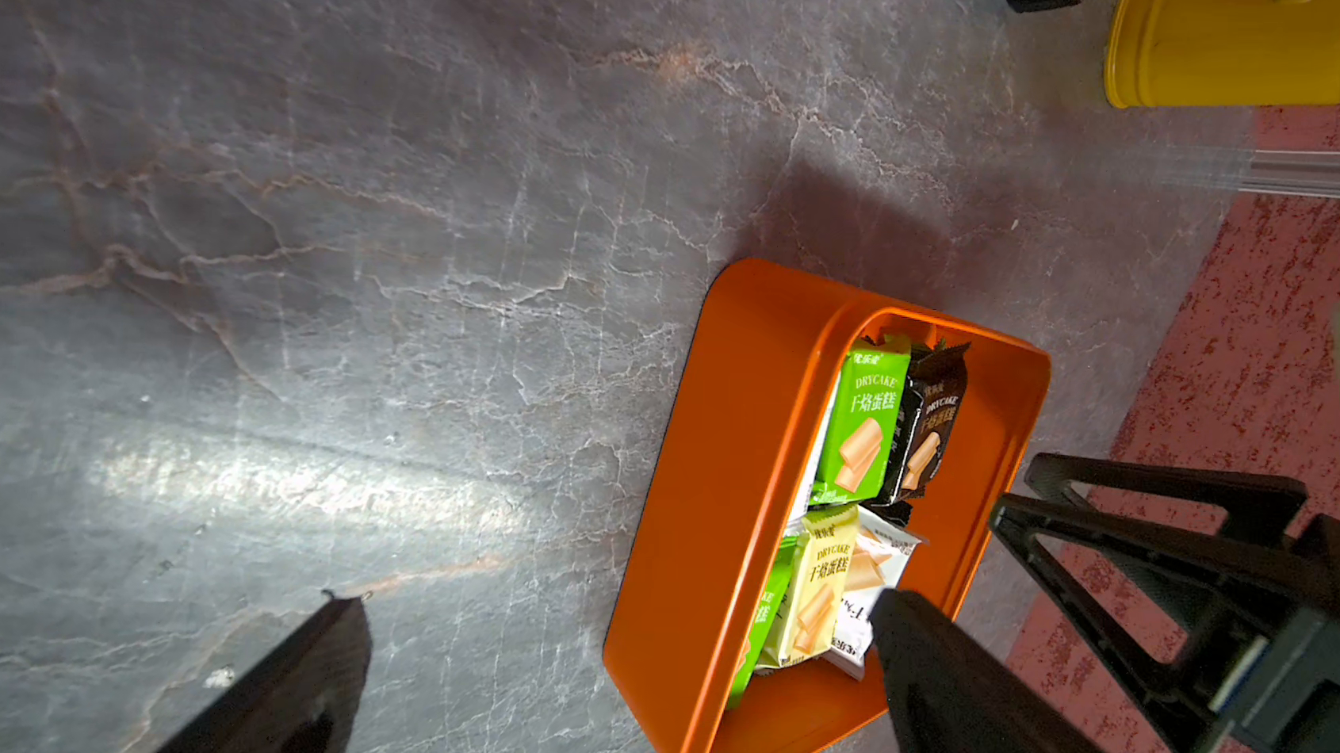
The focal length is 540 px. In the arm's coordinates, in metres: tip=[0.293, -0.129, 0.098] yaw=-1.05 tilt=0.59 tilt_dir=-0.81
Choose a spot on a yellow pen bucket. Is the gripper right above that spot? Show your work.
Yellow pen bucket: at (1255, 6)
Where the gripper would land: (467, 410)
Offset right in the picture ≈ 0.394 m
Offset up in the picture ≈ 0.130 m
Picture right, in the arm's axes = (cos(yaw), sin(yaw)) = (cos(-1.05), sin(-1.05)) = (0.498, -0.867)
Picture up, in the arm's axes = (-sin(yaw), cos(yaw)) = (0.867, 0.498)
Move = offset right × picture right + offset up × picture up = 0.394 × (0.498, -0.867) + 0.130 × (0.867, 0.498) = (0.309, -0.277) m
Goal = tip + move = (0.293, -0.129) + (0.309, -0.277) = (0.602, -0.406) m
Distance to move = √(0.309² + (-0.277)²) = 0.415 m
Lined up (within 0.02 m)? 0.415 ≥ 0.02, so no
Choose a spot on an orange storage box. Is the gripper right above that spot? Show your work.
Orange storage box: at (779, 326)
Where the gripper would land: (467, 410)
Offset right in the picture ≈ 0.097 m
Offset up in the picture ≈ 0.017 m
Picture right, in the arm's axes = (cos(yaw), sin(yaw)) = (cos(-1.05), sin(-1.05)) = (0.498, -0.867)
Picture up, in the arm's axes = (-sin(yaw), cos(yaw)) = (0.867, 0.498)
Move = offset right × picture right + offset up × picture up = 0.097 × (0.498, -0.867) + 0.017 × (0.867, 0.498) = (0.063, -0.076) m
Goal = tip + move = (0.293, -0.129) + (0.063, -0.076) = (0.356, -0.205) m
Distance to move = √(0.063² + (-0.076)²) = 0.099 m
Lined up (within 0.02 m)? 0.099 ≥ 0.02, so no
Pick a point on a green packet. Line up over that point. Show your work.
Green packet: at (859, 435)
Where the gripper would land: (467, 410)
Offset right in the picture ≈ 0.159 m
Offset up in the picture ≈ -0.043 m
Picture right, in the arm's axes = (cos(yaw), sin(yaw)) = (cos(-1.05), sin(-1.05)) = (0.498, -0.867)
Picture up, in the arm's axes = (-sin(yaw), cos(yaw)) = (0.867, 0.498)
Move = offset right × picture right + offset up × picture up = 0.159 × (0.498, -0.867) + (-0.043) × (0.867, 0.498) = (0.042, -0.159) m
Goal = tip + move = (0.293, -0.129) + (0.042, -0.159) = (0.335, -0.288) m
Distance to move = √(0.042² + (-0.159)²) = 0.164 m
Lined up before moving (within 0.02 m)? 0.164 ≥ 0.02, so no
